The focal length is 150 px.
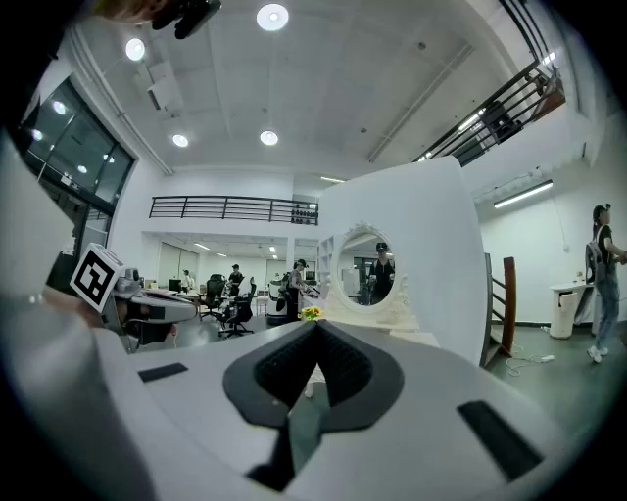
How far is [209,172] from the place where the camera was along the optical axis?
176.51 inches

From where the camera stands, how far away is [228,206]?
437.5cm

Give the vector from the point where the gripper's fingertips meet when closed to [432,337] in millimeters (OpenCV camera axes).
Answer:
(789, 534, 649)

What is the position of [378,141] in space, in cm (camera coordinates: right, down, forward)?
(221.9, -385.5, 433.6)

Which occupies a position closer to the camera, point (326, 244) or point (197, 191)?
point (326, 244)

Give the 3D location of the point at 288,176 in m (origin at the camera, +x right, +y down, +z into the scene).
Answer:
(-1.005, -2.682, 5.045)

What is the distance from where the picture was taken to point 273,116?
346.1 cm

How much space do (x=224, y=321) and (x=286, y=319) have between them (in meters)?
1.295

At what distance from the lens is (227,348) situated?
2.42 inches

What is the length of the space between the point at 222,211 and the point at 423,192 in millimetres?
5196

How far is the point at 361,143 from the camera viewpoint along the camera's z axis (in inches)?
175.75

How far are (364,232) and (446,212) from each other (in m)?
0.645

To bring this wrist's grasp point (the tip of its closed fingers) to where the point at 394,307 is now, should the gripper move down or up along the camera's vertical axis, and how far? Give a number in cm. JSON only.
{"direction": "down", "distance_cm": 35.5}

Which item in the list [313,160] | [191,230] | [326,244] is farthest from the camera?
[313,160]

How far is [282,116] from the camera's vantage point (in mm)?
3500

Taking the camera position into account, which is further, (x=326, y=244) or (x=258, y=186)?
(x=258, y=186)

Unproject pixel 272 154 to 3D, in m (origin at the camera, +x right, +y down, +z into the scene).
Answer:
(-1.528, -3.397, 4.605)

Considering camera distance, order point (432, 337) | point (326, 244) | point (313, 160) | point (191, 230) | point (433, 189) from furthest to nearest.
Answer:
1. point (313, 160)
2. point (191, 230)
3. point (326, 244)
4. point (433, 189)
5. point (432, 337)

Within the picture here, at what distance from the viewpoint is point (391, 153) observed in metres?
4.700

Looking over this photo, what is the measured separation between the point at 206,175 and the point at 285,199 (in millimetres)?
3258

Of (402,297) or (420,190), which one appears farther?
(420,190)

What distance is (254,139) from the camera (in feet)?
13.268

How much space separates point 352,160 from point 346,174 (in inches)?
22.69

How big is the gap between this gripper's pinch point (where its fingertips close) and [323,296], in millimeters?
2910

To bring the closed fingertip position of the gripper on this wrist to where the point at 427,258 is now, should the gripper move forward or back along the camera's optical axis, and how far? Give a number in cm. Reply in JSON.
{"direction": "forward", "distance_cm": 89.2}

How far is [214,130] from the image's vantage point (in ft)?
11.382

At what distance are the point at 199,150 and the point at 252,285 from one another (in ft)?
17.567
